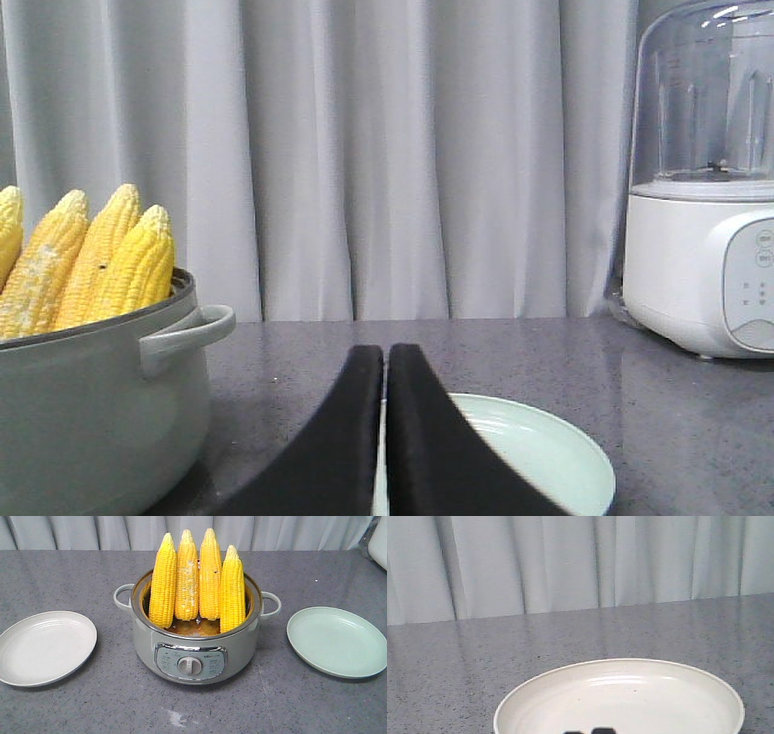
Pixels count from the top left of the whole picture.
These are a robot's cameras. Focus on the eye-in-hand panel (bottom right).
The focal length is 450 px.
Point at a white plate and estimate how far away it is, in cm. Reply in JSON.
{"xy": [619, 715], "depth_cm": 39.2}
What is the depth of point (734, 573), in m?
0.775
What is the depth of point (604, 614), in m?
0.737
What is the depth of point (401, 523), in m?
0.716
